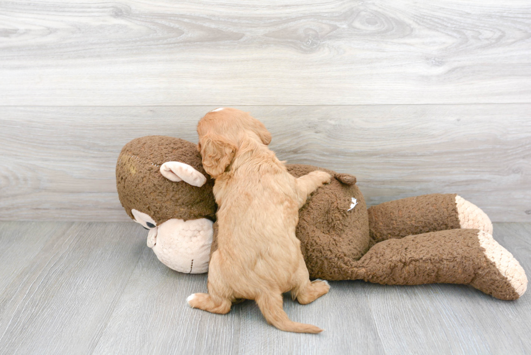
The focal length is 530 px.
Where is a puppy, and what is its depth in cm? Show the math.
Position in the image: (255, 220)
Endpoints: (235, 110), (273, 324)
Apparent size = sqrt((273 - 235)^2 + (324 - 110)^2) = 217 px
Physical size ≈ 28.4 cm
Depth = focal length * physical size / apparent size = 530 * 28.4 / 217 = 69.4 cm
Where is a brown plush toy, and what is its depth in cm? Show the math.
Position in the image: (321, 227)
Endpoints: (119, 188), (522, 269)
Apparent size = sqrt((522 - 119)^2 + (269 - 188)^2) = 411 px
Physical size ≈ 58.5 cm
Depth = focal length * physical size / apparent size = 530 * 58.5 / 411 = 75.4 cm
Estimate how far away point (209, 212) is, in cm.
77.4
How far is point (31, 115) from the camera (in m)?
0.902
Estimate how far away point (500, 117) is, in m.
0.869
